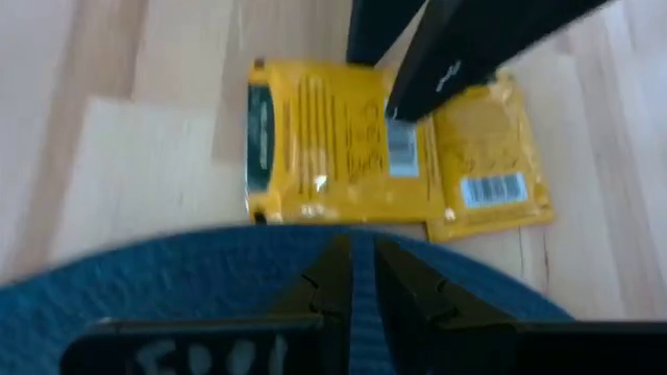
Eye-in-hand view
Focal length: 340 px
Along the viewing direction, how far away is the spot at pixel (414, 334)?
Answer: about 6.8 cm
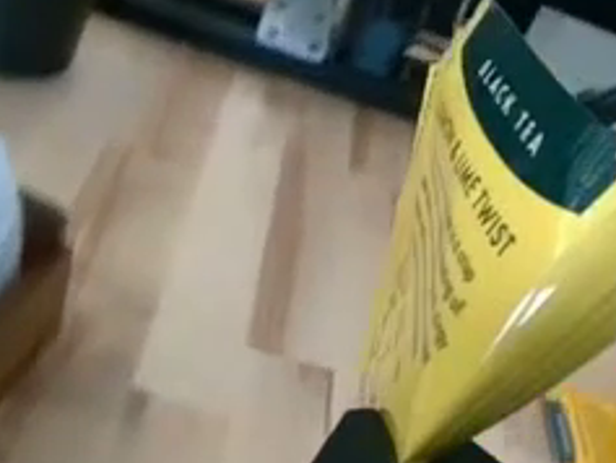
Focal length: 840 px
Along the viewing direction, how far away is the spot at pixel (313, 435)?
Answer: about 36.1 cm
